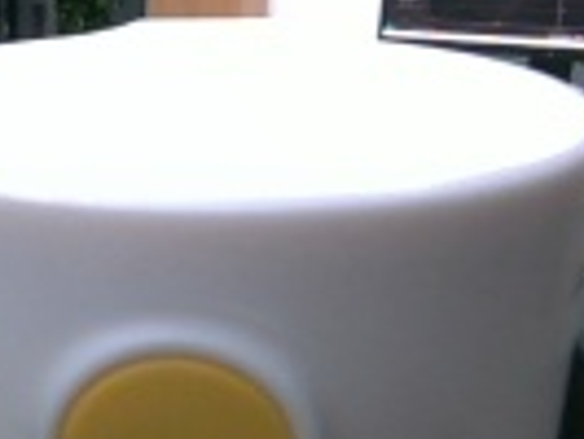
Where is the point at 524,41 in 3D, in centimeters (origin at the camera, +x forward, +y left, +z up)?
(179.4, -39.0, 30.8)

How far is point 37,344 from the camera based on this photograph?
59mm

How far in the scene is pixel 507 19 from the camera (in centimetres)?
179.4

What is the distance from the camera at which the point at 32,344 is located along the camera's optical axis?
59 mm

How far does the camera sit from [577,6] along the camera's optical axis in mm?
1757

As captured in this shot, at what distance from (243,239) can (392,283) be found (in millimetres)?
10

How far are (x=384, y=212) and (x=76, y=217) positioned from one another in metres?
0.019

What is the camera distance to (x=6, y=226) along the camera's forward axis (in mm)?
57

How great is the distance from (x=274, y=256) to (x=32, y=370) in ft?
0.056

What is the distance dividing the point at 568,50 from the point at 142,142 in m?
1.796

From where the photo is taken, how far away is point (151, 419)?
0.060m

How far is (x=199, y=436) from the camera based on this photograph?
6.1 centimetres

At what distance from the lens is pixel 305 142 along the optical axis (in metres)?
0.068

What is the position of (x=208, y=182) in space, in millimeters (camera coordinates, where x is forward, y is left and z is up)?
(59, 5, 2)

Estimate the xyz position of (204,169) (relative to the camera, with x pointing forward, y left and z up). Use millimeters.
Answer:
(61, 6, 3)

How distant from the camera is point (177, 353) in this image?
0.193 ft

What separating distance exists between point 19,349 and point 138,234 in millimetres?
11
